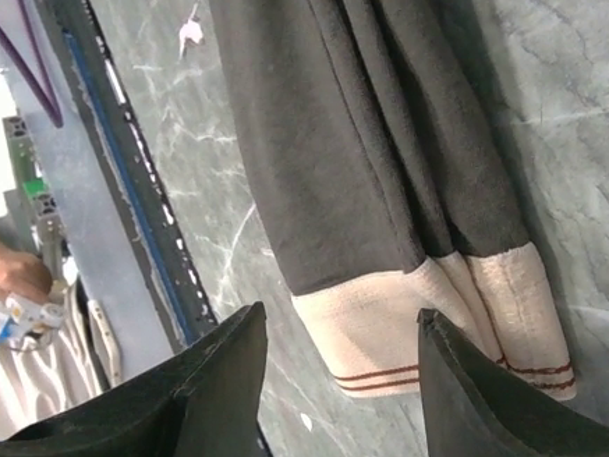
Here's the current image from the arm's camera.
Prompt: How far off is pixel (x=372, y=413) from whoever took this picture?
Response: About 0.215 meters from the camera.

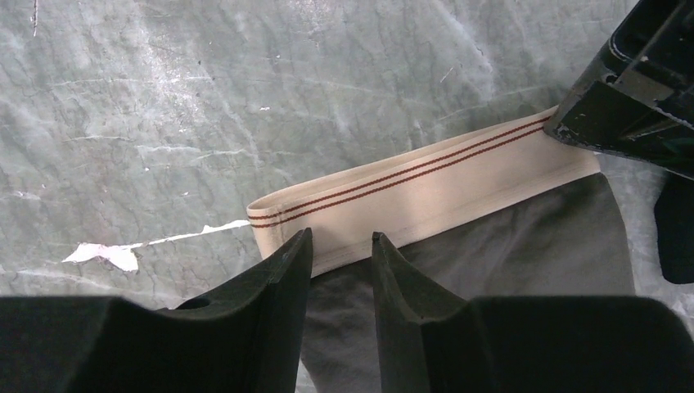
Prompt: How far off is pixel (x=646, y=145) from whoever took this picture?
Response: About 0.119 meters from the camera.

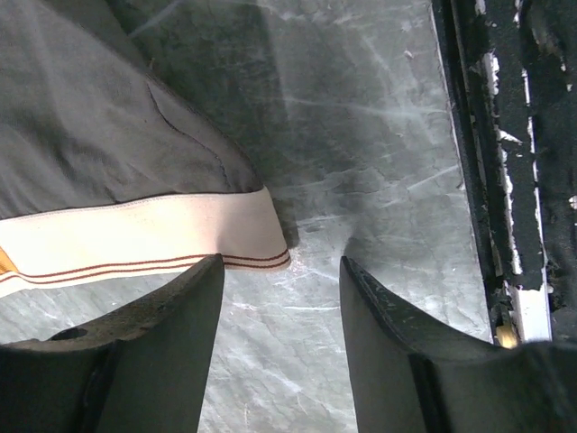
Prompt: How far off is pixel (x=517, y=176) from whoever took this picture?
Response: About 0.121 meters from the camera.

